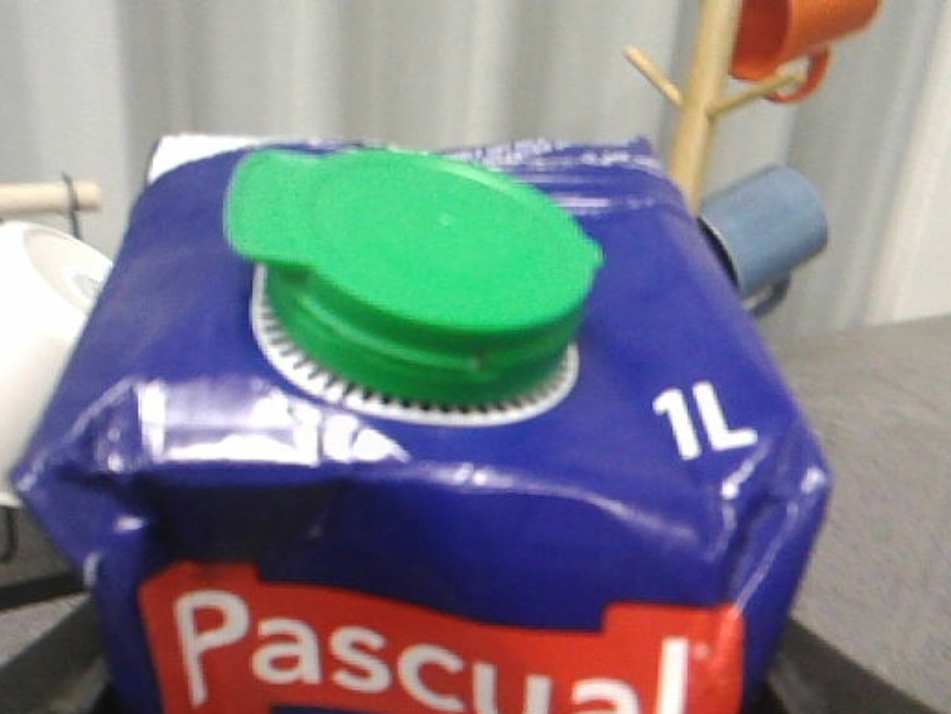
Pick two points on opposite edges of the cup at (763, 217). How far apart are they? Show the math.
Actual size ≈ 6.4 cm
Edges: (742, 180), (793, 269)
Size in the image = √((793 - 742)² + (269 - 180)²) = 103 px
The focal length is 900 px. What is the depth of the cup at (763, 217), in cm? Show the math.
Depth = focal length × actual size / size in the image = 900 × 6.4 / 103 = 55.9 cm
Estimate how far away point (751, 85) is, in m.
0.501
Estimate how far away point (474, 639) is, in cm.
7.1
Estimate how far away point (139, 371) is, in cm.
7.0
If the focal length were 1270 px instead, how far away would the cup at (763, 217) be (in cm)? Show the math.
Depth = focal length × actual size / size in the image = 1270 × 6.4 / 103 = 78.9 cm
